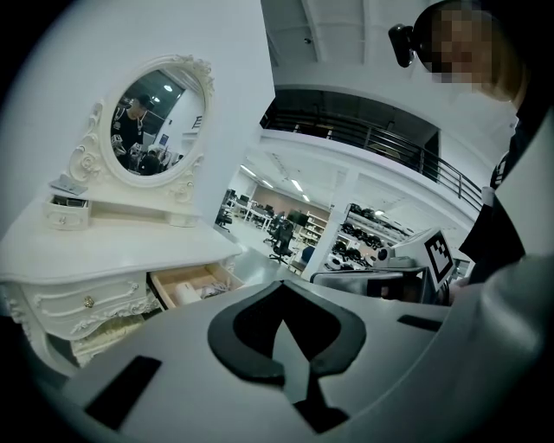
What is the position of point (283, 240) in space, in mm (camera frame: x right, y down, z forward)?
(127, 558, 3371)

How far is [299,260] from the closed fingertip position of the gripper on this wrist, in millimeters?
3191

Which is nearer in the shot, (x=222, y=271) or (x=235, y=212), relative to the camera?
(x=222, y=271)

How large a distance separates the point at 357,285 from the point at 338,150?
294.9cm

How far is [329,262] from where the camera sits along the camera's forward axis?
2.510 meters

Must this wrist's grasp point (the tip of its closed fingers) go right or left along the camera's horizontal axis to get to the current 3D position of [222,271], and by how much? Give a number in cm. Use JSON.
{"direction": "left", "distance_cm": 28.2}

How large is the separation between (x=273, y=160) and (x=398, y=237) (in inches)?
154.68

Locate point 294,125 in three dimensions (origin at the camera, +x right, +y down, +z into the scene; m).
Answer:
(0.447, -2.587, 3.172)

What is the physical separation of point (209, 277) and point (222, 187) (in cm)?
67.9

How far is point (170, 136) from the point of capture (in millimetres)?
497

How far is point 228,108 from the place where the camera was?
672mm

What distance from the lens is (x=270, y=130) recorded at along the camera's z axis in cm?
298.3

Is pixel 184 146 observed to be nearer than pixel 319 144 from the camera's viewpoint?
Yes

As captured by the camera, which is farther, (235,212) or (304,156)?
(235,212)

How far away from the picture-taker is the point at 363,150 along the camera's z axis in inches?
86.16

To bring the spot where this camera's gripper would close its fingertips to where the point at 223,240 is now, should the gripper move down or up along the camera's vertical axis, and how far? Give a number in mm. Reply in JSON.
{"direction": "down", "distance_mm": 77}

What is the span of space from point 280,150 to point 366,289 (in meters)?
3.394

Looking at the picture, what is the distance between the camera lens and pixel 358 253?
2380 millimetres

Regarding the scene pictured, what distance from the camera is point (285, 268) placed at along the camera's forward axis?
279.6 centimetres

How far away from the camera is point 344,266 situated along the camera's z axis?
92.47 inches

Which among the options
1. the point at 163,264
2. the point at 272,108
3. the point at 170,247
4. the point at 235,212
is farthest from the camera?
the point at 235,212

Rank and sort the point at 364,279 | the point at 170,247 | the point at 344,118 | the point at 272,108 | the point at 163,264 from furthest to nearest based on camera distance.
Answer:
1. the point at 272,108
2. the point at 344,118
3. the point at 170,247
4. the point at 163,264
5. the point at 364,279

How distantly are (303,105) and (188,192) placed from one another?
15.942ft

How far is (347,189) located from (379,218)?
0.886 meters

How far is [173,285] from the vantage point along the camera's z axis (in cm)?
40.8

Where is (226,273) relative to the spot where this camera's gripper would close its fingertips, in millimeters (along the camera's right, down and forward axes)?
(-261, 214, 471)

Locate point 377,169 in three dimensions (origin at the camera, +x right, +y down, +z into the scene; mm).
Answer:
(1978, -993, 2150)
